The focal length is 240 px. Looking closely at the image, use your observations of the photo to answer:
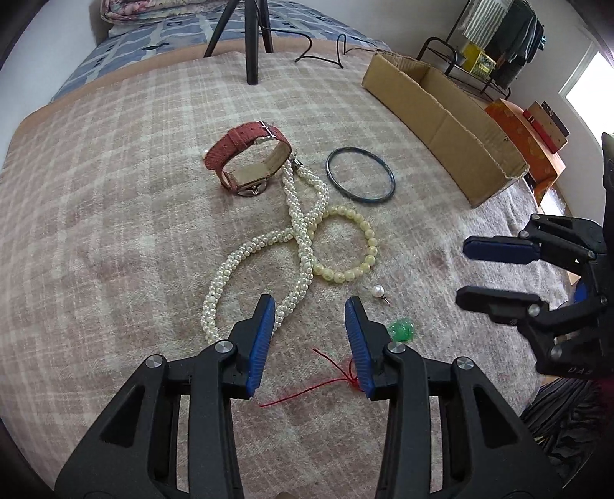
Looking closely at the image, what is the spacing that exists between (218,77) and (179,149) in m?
0.16

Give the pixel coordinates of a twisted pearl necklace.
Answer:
[299,227]

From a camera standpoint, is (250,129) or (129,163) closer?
(250,129)

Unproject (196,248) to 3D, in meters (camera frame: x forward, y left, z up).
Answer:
(0.151, 0.077, -0.005)

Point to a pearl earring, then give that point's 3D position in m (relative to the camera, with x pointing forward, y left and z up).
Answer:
(378, 291), at (0.162, -0.051, -0.036)

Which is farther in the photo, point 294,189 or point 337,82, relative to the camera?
point 337,82

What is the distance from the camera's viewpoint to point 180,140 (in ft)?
0.62

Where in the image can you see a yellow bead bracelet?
(370, 245)

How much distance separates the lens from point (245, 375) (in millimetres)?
67

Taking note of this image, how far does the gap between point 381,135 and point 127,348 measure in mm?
317

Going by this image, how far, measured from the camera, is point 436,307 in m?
0.17

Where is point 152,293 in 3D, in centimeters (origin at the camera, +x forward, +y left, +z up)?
(13.1, 10.4, -3.4)

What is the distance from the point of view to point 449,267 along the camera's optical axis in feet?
0.63

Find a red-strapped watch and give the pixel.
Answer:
[245, 153]

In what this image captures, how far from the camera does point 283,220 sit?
17.6cm

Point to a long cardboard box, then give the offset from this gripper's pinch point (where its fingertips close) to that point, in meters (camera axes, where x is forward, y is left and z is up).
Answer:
[441, 127], offset (0.096, -0.160, 0.172)

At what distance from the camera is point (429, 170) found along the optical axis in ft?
0.80

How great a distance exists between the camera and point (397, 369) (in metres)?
0.07

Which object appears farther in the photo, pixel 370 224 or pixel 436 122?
pixel 436 122

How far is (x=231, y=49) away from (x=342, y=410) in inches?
20.23

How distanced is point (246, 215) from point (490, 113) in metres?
1.85

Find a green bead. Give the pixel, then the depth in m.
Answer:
(401, 329), 0.155 m

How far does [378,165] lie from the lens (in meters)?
0.23
